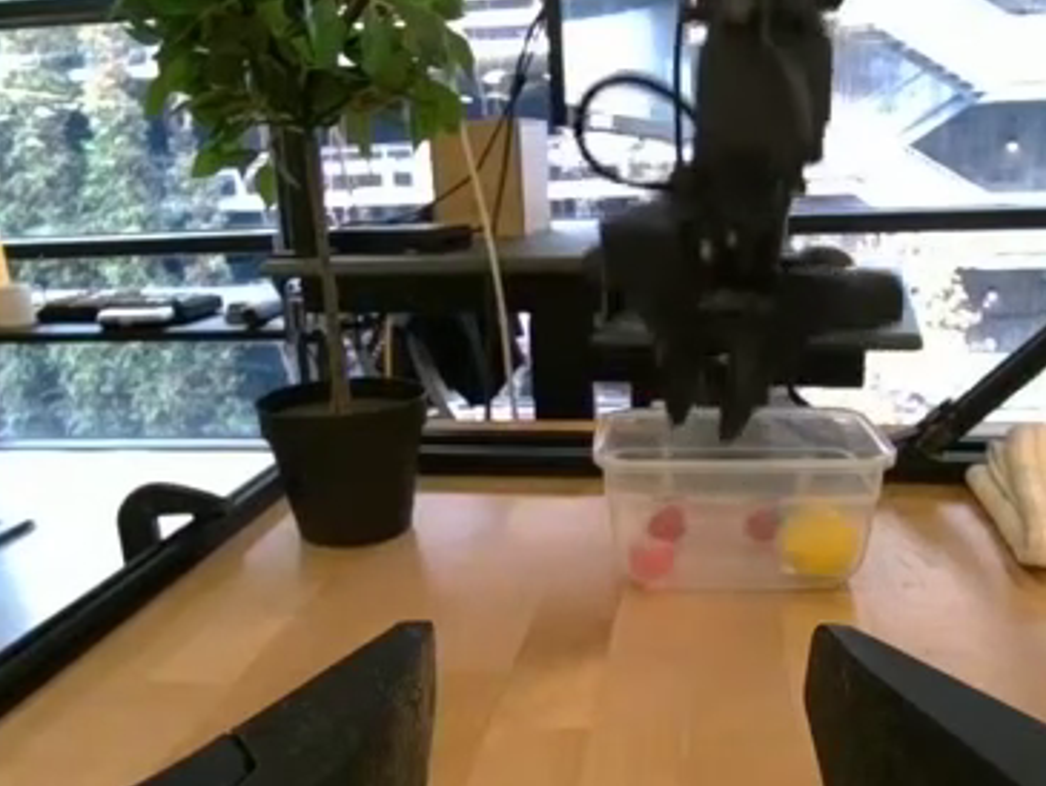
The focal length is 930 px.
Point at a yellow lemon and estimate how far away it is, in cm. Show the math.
Position in the image: (818, 537)
Endpoints: (780, 540), (861, 540)
Span in pixels = 861 - 780 = 81 px
Actual span ≈ 4.6 cm
Depth = focal length * actual span / span in pixels = 930 * 4.6 / 81 = 52.8 cm
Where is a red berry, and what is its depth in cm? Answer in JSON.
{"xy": [666, 526], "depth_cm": 54.1}
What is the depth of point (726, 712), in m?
0.432
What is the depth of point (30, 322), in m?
1.979
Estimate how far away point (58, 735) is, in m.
0.434
